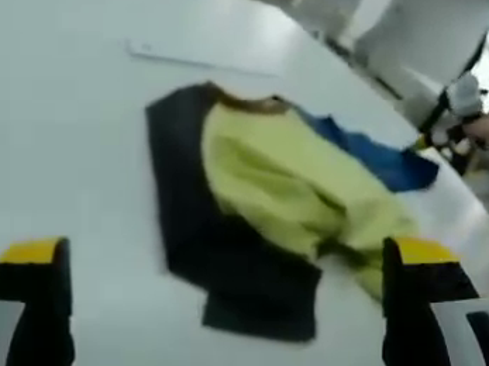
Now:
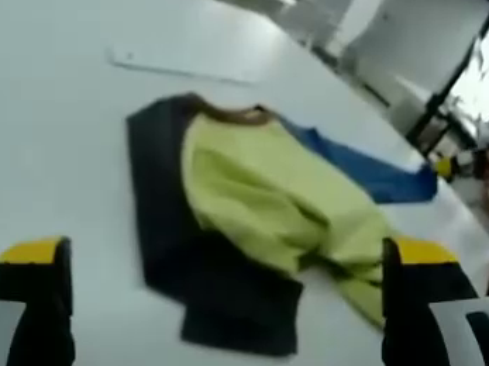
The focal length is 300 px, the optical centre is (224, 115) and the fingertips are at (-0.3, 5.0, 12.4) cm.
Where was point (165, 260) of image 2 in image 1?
[186, 246]
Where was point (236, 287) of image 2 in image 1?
[256, 273]
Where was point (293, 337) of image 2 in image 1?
[312, 322]
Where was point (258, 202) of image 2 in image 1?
[277, 188]
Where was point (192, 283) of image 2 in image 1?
[214, 269]
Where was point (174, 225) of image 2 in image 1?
[195, 212]
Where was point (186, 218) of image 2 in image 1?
[208, 205]
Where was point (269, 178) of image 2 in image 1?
[288, 165]
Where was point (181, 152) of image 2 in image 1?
[201, 140]
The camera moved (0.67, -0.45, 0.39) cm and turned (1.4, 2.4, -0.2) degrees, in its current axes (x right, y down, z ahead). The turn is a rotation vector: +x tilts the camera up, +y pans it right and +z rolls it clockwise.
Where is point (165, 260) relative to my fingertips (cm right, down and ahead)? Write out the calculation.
In image 1: (186, 246)
Lens distortion: too large to triangulate
Depth by eye ≈ 18.4 cm
Right of the camera ≈ -4.1 cm
Down from the camera ≈ 9.9 cm
From the fingertips = (right, down, depth) − fingertips = (-4.1, 9.9, 18.4) − (-0.3, 5.0, 12.4) = (-3.8, 4.9, 6.0) cm
Would closing now pinch that exact spot? no
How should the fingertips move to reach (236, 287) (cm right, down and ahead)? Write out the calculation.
In image 1: (256, 273)
Lens distortion: too large to triangulate
Depth by eye ≈ 19.0 cm
Right of the camera ≈ 0.8 cm
Down from the camera ≈ 12.4 cm
From the fingertips = (right, down, depth) − fingertips = (0.8, 12.4, 19.0) − (-0.3, 5.0, 12.4) = (1.1, 7.4, 6.6) cm
Would closing now pinch that exact spot? no
